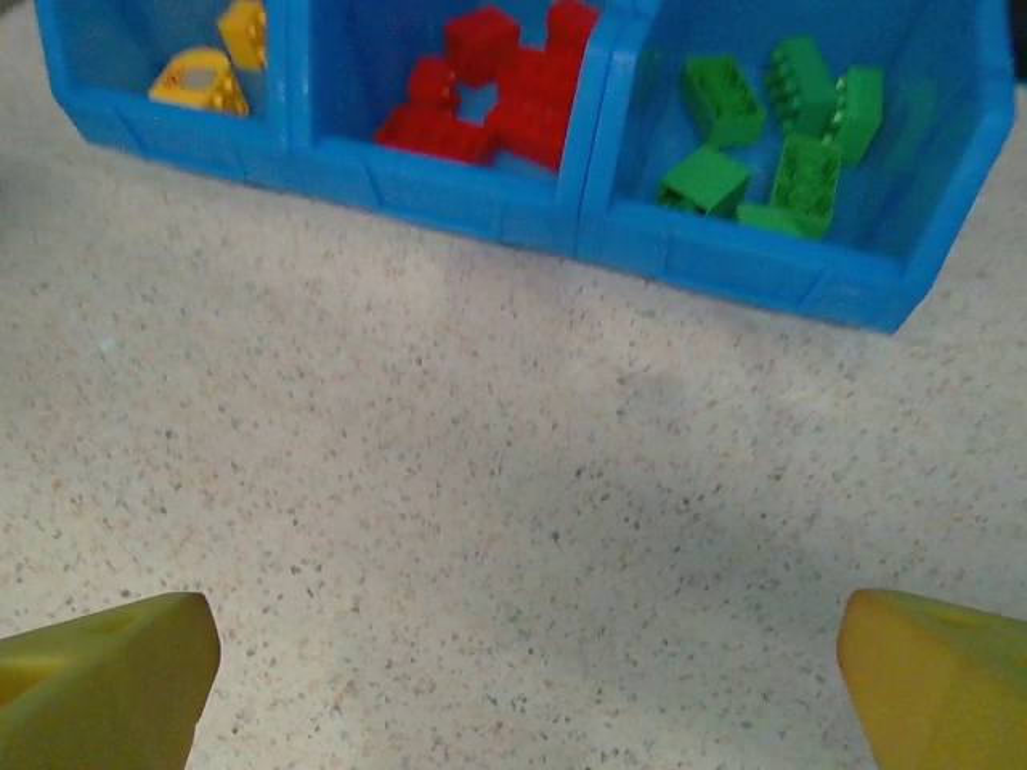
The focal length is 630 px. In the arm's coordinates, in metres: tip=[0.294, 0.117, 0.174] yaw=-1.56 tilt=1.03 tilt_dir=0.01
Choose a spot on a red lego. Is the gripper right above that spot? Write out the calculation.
Red lego: at (429, 132)
Spot straight below the gripper: (530, 724)
Gap right in the image ≈ -0.053 m
Gap up in the image ≈ 0.305 m
Image right, in the arm's axes = (cos(yaw), sin(yaw)) = (cos(-1.56), sin(-1.56)) = (0.011, -1.000)
Image up, in the arm's axes = (-sin(yaw), cos(yaw)) = (1.000, 0.011)
Move = gap right × image right + gap up × image up = -0.053 × (0.011, -1.000) + 0.305 × (1.000, 0.011) = (0.304, 0.056) m
New position = tip + move = (0.294, 0.117) + (0.304, 0.056) = (0.598, 0.173) m
Length of the move = √(0.304² + 0.056²) = 0.309 m
Lined up (within 0.02 m)? 0.309 ≥ 0.02, so no
